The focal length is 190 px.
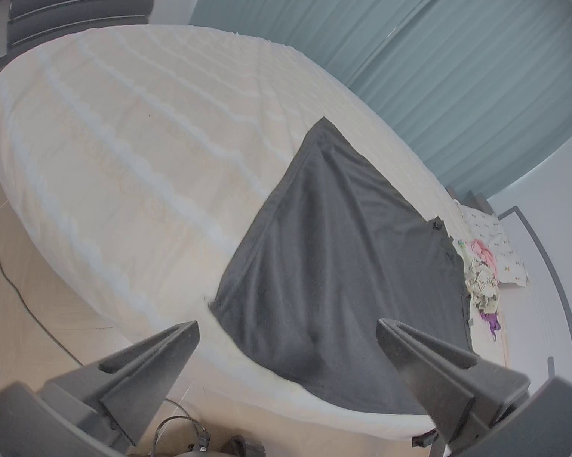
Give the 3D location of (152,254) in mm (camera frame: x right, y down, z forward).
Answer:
(-93, 18, 119)

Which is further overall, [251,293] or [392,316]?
[392,316]

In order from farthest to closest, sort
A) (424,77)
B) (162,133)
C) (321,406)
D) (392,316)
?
(424,77) > (392,316) > (162,133) > (321,406)

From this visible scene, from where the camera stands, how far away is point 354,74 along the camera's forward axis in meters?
1.199

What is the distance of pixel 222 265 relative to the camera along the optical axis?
5.53 inches

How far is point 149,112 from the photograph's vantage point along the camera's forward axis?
16.6 cm

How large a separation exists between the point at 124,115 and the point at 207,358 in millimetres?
237

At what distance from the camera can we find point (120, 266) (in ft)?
0.349

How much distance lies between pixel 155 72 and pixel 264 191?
10.13 inches

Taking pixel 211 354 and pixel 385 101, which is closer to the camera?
pixel 211 354

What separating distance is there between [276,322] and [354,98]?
1162 millimetres

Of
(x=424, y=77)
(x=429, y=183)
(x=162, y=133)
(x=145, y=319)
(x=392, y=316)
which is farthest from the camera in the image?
(x=424, y=77)

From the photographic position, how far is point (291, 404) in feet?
0.408

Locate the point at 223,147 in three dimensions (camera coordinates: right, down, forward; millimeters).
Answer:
(-69, -88, 198)

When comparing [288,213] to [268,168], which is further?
[268,168]

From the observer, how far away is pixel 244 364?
0.118m

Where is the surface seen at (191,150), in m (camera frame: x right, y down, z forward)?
(-0.094, -0.077, 0.174)

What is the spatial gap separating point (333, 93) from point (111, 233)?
84.2 centimetres

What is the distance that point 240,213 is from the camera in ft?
0.561

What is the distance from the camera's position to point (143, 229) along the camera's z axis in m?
0.122

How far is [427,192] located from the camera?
69.7cm

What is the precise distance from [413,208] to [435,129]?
55.09 inches

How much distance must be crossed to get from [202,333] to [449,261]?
596mm
